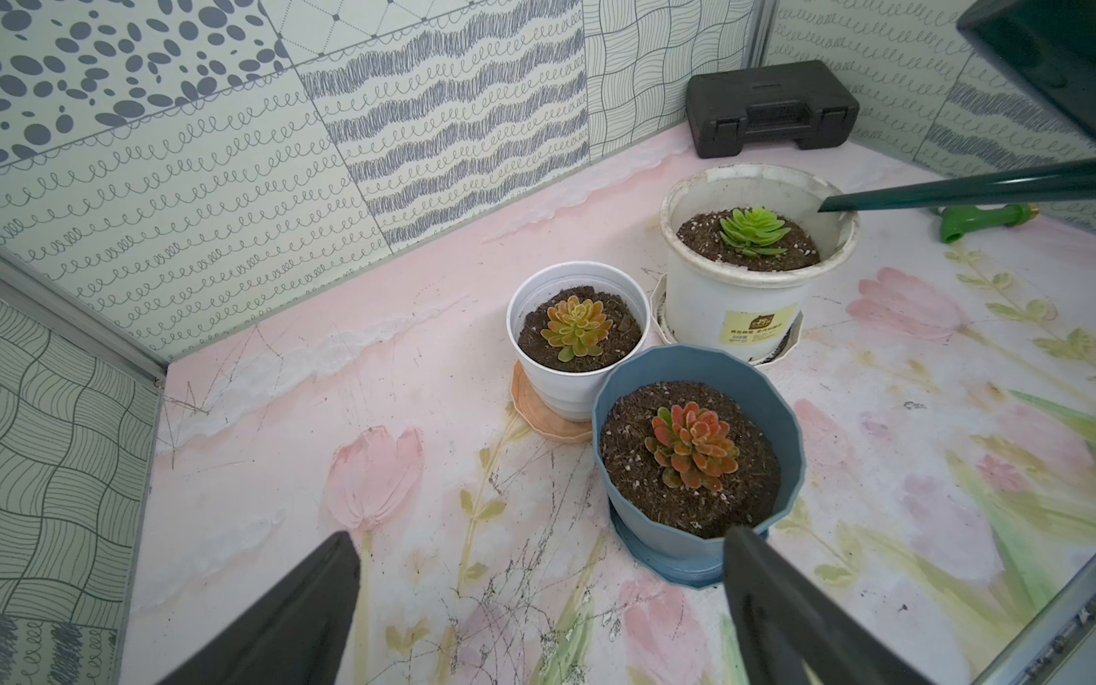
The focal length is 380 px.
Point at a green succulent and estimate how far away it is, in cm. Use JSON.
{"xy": [751, 229], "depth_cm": 36.9}
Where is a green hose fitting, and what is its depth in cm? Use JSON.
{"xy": [960, 220], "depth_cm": 47.6}
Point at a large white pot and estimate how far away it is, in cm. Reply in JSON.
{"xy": [725, 301], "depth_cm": 35.2}
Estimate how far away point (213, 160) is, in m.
0.486
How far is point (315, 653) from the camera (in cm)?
8.0
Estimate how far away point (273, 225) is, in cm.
56.2
